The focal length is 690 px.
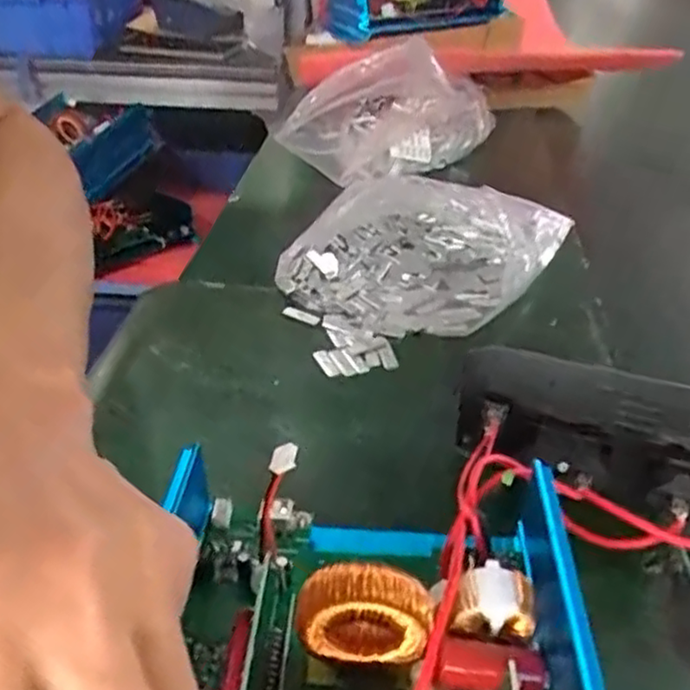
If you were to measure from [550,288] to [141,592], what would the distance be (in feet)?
1.235

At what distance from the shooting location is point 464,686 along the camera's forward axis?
214 mm

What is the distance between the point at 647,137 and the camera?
2.431 feet

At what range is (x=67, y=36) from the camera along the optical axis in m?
0.902

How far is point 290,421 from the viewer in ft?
1.242

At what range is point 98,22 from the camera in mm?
941

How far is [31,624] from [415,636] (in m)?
0.116

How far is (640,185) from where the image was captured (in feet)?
2.764

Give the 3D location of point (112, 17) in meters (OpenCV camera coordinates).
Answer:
(-0.322, -0.452, 0.960)

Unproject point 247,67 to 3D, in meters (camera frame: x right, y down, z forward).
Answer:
(-0.130, -0.370, 0.924)

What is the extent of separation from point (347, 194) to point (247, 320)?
0.210 metres

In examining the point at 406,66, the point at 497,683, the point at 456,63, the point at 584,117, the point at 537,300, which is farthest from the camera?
the point at 584,117

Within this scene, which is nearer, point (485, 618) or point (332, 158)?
point (485, 618)

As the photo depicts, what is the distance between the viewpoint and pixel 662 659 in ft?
0.832

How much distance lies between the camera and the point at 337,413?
375 millimetres

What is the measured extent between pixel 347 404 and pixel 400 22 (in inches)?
16.54

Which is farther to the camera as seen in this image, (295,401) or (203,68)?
(203,68)

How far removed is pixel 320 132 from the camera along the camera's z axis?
1.907 ft

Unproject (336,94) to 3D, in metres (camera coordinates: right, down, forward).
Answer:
(-0.007, -0.216, 0.596)

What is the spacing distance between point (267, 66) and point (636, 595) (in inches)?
32.84

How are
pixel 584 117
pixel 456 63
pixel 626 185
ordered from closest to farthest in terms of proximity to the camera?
pixel 456 63 < pixel 584 117 < pixel 626 185

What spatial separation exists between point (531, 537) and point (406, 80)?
0.412 meters
